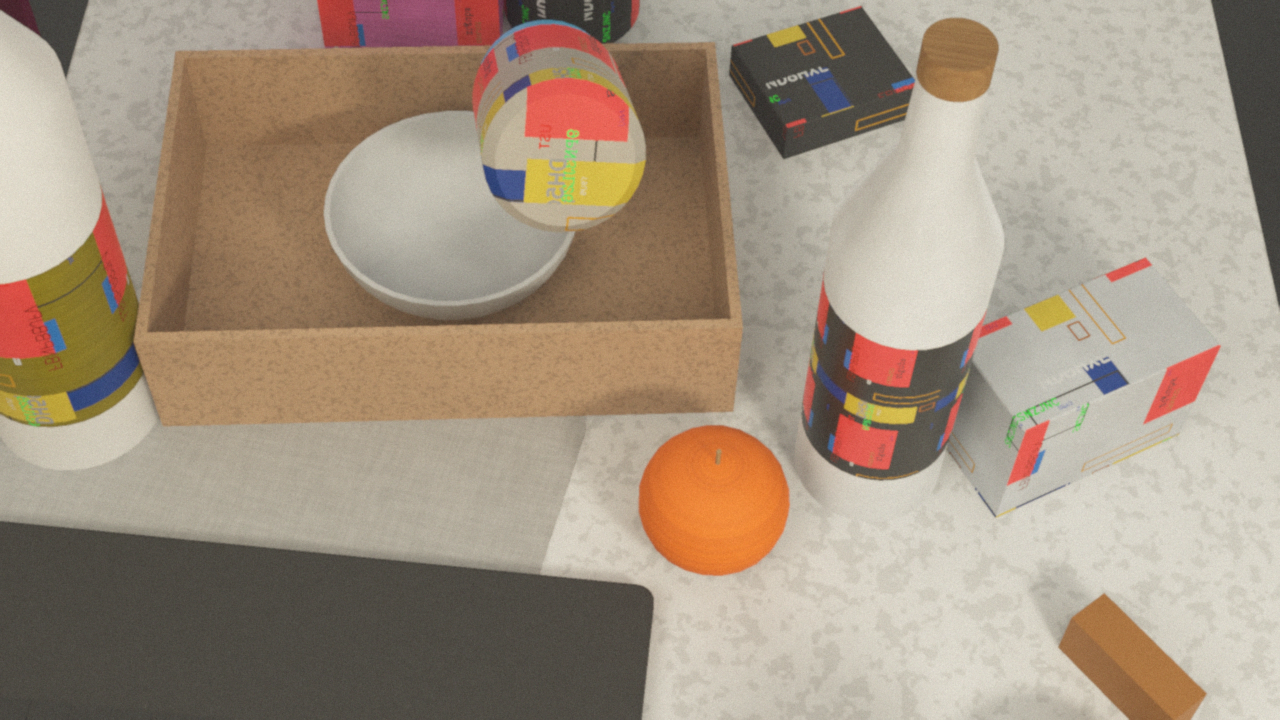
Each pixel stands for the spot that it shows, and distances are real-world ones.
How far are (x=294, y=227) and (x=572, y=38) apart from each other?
207 millimetres

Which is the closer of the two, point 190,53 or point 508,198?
point 508,198

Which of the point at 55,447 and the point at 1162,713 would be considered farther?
the point at 55,447

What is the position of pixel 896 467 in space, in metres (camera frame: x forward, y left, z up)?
(0.899, -0.125, -0.053)

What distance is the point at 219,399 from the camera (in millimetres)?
946

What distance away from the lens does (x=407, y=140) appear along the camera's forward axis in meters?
1.031

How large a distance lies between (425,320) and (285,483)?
0.401ft

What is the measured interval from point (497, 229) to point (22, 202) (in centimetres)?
30.9

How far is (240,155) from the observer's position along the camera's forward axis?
1.071 meters

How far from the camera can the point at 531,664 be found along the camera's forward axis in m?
0.875

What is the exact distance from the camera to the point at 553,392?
3.131 ft

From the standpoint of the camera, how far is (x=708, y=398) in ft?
3.167

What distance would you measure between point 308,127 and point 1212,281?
0.524m

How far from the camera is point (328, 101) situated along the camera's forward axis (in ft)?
3.441

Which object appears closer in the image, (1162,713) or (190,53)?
(1162,713)

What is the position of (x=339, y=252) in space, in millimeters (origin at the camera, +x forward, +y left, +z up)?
(969, 158, 57)

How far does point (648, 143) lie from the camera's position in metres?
1.083
